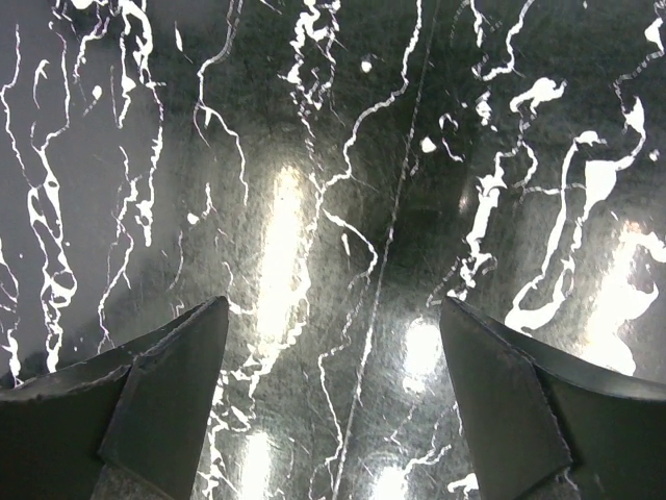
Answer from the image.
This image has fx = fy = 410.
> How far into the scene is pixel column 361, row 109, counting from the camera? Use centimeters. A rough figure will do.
20
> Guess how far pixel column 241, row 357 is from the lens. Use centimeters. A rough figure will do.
25
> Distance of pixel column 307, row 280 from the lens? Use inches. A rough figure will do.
9
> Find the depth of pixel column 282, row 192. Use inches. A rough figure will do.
9
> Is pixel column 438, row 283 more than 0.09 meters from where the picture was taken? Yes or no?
Yes
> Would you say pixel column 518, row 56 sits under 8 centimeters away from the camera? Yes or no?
No
